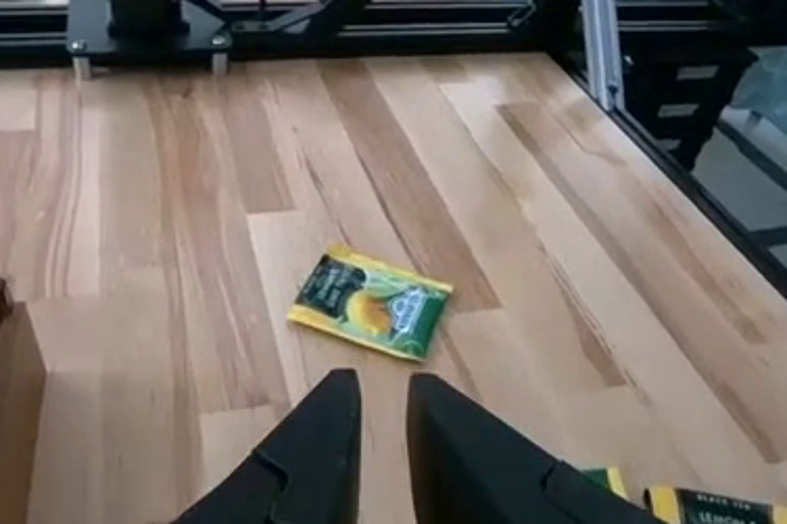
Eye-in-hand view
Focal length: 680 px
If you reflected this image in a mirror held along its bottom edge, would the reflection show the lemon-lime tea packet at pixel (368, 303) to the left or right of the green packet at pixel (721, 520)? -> left
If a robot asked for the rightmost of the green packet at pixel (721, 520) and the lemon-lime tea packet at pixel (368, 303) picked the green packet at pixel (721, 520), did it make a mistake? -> no
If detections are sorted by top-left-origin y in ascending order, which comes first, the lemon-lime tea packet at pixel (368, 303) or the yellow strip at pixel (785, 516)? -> the lemon-lime tea packet
